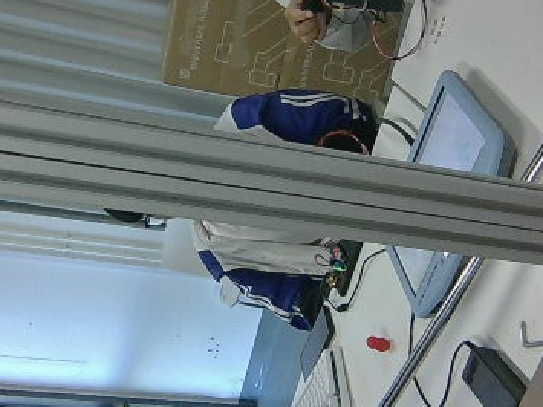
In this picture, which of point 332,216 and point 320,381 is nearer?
point 332,216

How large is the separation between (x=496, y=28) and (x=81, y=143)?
0.668 meters

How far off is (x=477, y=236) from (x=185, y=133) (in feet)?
0.793

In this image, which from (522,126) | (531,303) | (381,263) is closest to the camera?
(531,303)

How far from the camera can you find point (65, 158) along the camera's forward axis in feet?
1.533

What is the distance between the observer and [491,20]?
957mm

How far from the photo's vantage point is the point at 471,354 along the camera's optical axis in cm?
85.3

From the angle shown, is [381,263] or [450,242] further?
[381,263]

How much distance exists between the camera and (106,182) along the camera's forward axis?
0.480 meters

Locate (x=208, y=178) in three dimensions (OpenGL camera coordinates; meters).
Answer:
(-0.043, 0.018, -0.491)

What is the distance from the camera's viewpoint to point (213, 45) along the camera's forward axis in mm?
2893

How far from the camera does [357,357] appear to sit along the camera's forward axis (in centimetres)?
123.3

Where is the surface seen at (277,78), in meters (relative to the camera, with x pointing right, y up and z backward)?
(0.026, 0.526, -2.983)

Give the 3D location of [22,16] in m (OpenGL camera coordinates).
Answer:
(-1.114, 0.837, -3.129)

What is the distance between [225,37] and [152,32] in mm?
521

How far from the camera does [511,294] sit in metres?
0.840

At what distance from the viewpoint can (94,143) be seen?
0.470 meters

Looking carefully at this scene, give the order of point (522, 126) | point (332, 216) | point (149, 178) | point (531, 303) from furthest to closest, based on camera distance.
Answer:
point (522, 126) > point (531, 303) > point (332, 216) > point (149, 178)

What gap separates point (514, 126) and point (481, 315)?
23.8 centimetres

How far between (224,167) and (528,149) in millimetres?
492

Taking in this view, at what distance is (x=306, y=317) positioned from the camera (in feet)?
5.587

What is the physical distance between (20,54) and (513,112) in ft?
9.102

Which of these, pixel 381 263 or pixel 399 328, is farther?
pixel 381 263
